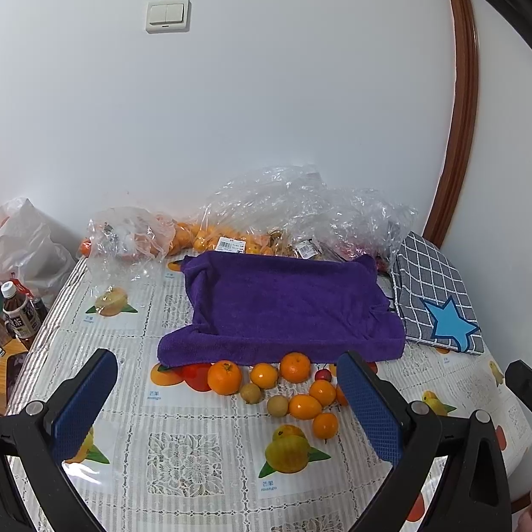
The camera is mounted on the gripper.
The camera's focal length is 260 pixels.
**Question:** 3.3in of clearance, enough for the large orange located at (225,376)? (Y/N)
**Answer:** Y

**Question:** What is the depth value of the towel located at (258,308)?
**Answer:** Depth: 16.8in.

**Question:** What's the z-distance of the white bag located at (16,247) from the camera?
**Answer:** 16.8in from the camera.

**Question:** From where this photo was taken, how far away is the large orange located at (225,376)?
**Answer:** 11.5in, roughly.

